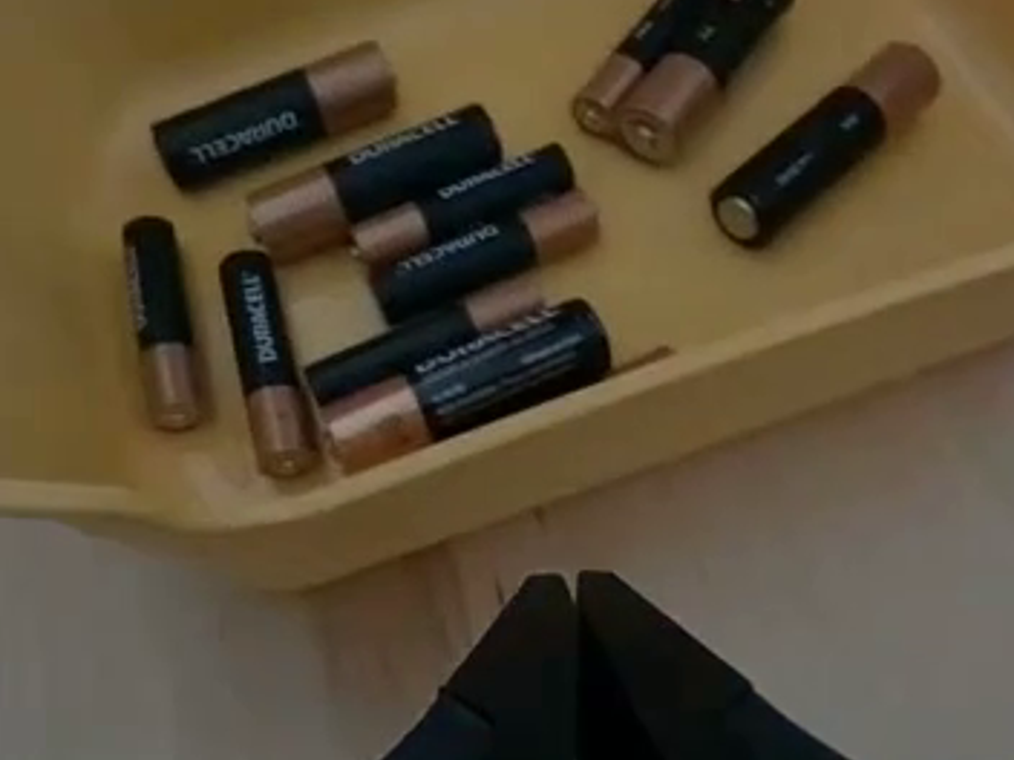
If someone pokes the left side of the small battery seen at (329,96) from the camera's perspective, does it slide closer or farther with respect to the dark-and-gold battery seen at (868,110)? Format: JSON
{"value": "closer"}
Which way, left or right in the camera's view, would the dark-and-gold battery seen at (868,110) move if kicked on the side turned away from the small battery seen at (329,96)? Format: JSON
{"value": "left"}
